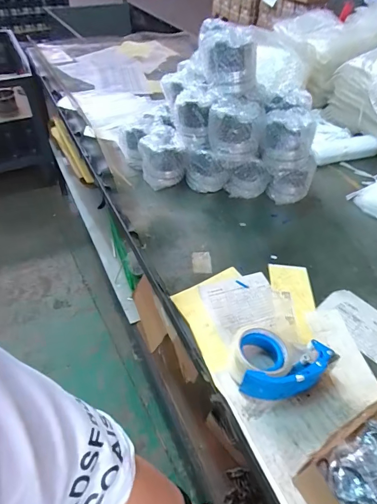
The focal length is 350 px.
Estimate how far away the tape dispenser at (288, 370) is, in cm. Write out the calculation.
Edge pixels: (231, 358), (337, 358)
True size ≈ 17.1 cm
Size in pixels = 337 - 231 = 106 px
Depth = focal length × true size / size in pixels = 350 × 17.1 / 106 = 56.5 cm
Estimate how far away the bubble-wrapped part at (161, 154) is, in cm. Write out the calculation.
Edge pixels: (161, 126), (161, 190)
True size ≈ 16.8 cm
Size in pixels = 190 - 126 = 64 px
Depth = focal length × true size / size in pixels = 350 × 16.8 / 64 = 91.9 cm
